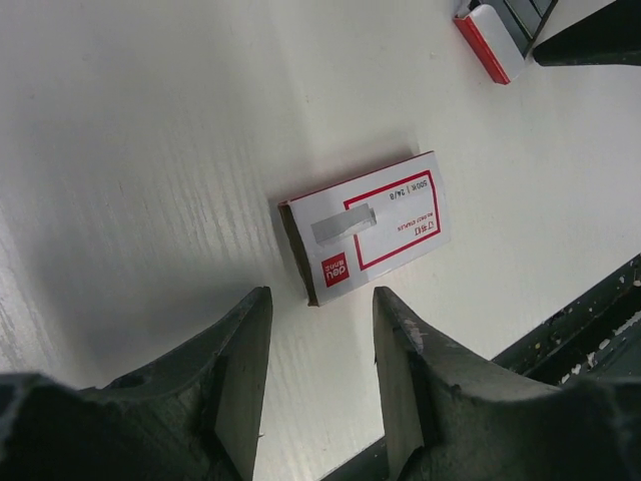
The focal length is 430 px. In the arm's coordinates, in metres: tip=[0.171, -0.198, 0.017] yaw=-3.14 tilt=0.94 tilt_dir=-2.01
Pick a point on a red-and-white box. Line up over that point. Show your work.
Red-and-white box: at (365, 224)
Spot straight below the gripper: (318, 295)
Offset right in the picture ≈ 0.019 m
Offset up in the picture ≈ 0.024 m
Picture right, in the arm's axes = (cos(yaw), sin(yaw)) = (cos(-3.14), sin(-3.14)) = (-1.000, -0.002)
Picture up, in the arm's axes = (-sin(yaw), cos(yaw)) = (0.002, -1.000)
Move = offset right × picture right + offset up × picture up = 0.019 × (-1.000, -0.002) + 0.024 × (0.002, -1.000) = (-0.019, -0.024) m
Target = tip + move = (0.171, -0.198) + (-0.019, -0.024) = (0.152, -0.222) m
Length of the move = √((-0.019)² + (-0.024)²) = 0.031 m
Lined up to begin with (within 0.02 m)? 0.031 ≥ 0.02, so no
